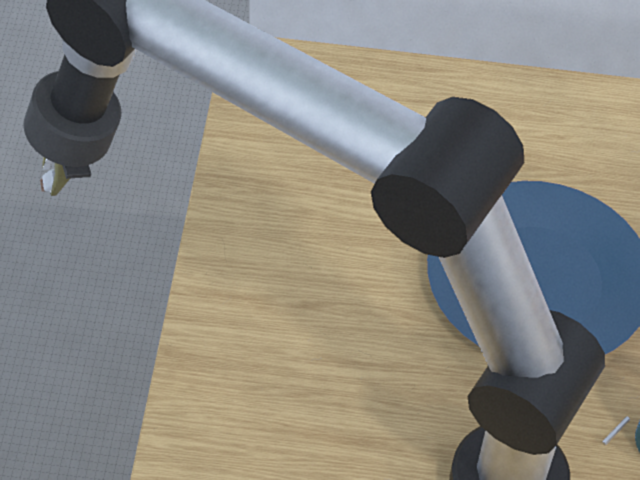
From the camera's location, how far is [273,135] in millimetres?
1711

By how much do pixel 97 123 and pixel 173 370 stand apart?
0.251 metres

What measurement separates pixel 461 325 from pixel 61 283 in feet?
3.470

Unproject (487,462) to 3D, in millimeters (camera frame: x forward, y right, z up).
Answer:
(1408, 146, -194)

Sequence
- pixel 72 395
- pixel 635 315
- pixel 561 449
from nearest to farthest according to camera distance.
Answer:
pixel 561 449
pixel 635 315
pixel 72 395

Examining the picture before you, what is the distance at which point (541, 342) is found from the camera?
1.265m

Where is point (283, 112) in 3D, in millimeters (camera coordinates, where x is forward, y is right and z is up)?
(1234, -28, 97)

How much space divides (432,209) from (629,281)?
1.648 feet

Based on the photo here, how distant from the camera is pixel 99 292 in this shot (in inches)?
97.04

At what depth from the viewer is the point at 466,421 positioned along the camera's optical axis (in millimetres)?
1517

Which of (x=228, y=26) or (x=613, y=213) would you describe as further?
(x=613, y=213)

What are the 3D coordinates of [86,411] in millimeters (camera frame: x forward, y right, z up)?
(2343, -338, -248)

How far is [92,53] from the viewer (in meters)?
1.349

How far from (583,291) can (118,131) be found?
122.5 centimetres

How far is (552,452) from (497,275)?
0.776 ft

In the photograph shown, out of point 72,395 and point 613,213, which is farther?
point 72,395

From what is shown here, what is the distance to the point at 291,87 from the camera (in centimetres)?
122.9

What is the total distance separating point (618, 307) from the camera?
5.200 ft

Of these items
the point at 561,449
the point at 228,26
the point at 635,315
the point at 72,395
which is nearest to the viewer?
the point at 228,26

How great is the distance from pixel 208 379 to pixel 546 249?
1.211ft

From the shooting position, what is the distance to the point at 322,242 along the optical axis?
163.2 centimetres

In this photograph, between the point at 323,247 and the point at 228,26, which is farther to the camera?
the point at 323,247

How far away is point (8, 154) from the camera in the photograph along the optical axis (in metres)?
2.615
